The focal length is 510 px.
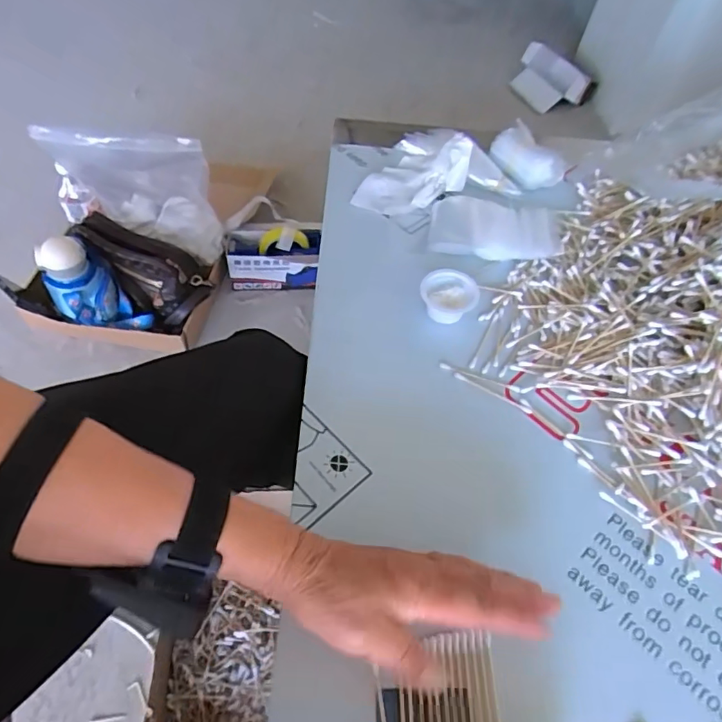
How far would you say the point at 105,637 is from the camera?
2.308 ft

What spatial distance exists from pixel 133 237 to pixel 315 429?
697 millimetres

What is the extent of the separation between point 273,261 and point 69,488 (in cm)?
83.1

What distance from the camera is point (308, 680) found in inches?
25.58

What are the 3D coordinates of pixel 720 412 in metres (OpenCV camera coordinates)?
(0.292, 0.042, 0.416)

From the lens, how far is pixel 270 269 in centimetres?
105.3

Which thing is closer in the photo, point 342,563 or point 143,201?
point 342,563

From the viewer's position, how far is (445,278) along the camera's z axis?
1.600 ft

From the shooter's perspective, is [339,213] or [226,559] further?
[339,213]

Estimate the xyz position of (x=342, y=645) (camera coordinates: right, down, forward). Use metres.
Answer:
(-0.010, 0.150, 0.270)

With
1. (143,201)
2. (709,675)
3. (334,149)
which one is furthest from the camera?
(143,201)

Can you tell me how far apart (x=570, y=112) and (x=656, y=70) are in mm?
247

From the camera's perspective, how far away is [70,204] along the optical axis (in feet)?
3.27

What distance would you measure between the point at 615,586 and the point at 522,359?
193 millimetres

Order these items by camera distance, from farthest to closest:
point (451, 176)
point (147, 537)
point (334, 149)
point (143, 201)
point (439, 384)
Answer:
point (143, 201) → point (334, 149) → point (451, 176) → point (439, 384) → point (147, 537)

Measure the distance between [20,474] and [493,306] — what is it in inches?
17.75

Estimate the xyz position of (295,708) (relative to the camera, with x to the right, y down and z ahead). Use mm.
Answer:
(-81, 430, 635)

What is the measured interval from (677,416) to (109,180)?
92.9cm

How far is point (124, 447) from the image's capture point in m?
0.28

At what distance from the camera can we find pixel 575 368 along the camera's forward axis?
45.5cm

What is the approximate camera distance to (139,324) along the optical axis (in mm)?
953

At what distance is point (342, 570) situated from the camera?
0.28 meters

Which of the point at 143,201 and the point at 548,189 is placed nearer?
the point at 548,189
